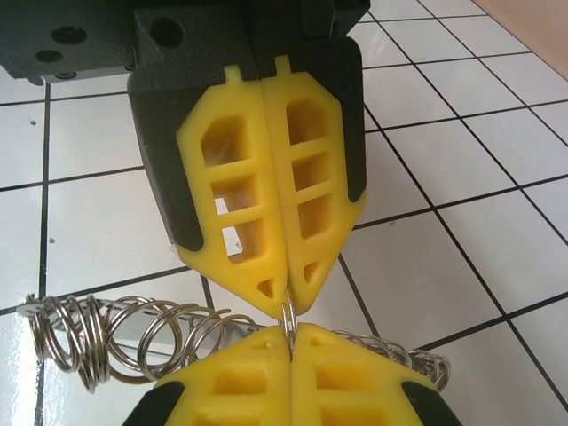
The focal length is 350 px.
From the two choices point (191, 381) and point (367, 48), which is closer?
point (191, 381)

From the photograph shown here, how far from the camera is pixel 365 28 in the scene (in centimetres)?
46.4

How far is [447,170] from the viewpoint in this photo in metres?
0.331

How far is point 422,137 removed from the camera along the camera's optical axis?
0.354m

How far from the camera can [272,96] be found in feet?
0.258

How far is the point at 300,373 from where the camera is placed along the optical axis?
66 millimetres

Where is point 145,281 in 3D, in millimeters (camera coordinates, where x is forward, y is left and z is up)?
(235, 93, -44)

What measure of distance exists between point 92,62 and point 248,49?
4.2cm

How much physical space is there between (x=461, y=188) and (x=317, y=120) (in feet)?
0.912

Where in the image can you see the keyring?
(288,316)

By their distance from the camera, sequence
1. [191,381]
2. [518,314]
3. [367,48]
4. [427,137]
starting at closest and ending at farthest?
[191,381]
[518,314]
[427,137]
[367,48]

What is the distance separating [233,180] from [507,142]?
38.4 centimetres

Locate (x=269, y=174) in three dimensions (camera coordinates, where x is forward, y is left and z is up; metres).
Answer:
(0.083, 0.003, 0.010)

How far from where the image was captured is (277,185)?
0.085 metres

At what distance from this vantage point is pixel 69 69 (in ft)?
0.288

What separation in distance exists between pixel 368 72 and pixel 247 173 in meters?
0.378

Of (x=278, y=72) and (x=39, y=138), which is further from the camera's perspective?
(x=39, y=138)

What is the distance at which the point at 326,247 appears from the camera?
0.316 feet
